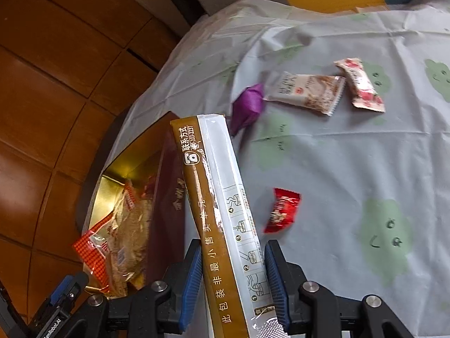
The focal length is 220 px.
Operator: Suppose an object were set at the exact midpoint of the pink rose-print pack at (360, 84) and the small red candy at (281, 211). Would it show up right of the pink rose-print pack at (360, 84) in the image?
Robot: no
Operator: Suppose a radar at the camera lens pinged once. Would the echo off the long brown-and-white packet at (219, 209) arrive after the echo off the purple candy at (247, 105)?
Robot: no
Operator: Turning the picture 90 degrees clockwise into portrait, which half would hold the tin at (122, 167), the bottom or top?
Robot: top
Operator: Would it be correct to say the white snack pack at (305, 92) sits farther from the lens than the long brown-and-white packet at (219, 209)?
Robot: yes
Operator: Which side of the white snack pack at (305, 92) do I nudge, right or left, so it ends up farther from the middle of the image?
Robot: left
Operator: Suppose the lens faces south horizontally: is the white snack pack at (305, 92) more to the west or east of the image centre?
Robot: west
